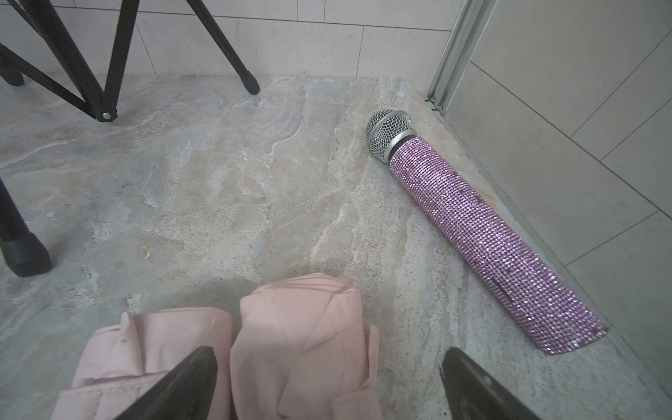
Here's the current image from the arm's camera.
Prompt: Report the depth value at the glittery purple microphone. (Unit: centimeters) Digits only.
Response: 18.1

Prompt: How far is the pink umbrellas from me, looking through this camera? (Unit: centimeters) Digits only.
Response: 11.5

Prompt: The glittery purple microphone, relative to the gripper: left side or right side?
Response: right

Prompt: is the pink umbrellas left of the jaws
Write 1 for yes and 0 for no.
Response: 1

